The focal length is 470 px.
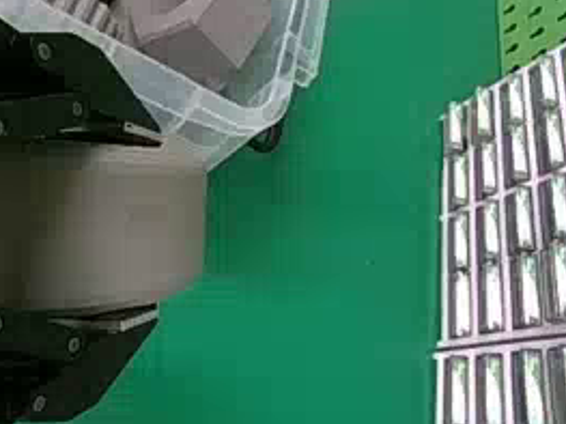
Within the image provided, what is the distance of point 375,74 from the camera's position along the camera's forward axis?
59.8cm

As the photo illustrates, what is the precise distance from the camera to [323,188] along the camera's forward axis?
48.9cm

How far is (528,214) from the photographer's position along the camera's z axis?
0.451 meters

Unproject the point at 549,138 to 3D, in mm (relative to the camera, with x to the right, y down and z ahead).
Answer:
(282, -79, 459)

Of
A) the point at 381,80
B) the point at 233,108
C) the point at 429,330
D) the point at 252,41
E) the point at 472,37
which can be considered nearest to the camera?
the point at 233,108

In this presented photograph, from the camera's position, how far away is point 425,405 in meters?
0.467

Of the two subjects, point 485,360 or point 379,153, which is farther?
point 379,153

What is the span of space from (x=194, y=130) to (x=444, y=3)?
620 millimetres

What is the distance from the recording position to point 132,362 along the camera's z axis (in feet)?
1.130

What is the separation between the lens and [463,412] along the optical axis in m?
0.431

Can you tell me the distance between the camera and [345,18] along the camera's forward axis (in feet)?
1.973

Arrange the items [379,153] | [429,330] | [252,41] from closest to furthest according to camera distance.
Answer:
[252,41]
[429,330]
[379,153]

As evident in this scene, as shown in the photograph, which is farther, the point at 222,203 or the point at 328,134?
the point at 328,134

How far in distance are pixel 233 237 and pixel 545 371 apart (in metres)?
0.298

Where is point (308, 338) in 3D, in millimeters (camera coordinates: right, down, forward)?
(24, 116, 422)

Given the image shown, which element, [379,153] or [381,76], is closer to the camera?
[379,153]

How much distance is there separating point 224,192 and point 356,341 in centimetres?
19.0

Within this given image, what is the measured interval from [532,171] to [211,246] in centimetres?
34.2

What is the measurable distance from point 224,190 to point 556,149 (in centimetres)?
33.6

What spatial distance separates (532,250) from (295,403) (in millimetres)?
271

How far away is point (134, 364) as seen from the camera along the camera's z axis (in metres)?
0.344

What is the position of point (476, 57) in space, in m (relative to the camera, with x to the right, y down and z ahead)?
(0.325, -0.262, 0.751)

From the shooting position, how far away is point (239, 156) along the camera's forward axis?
0.449 meters
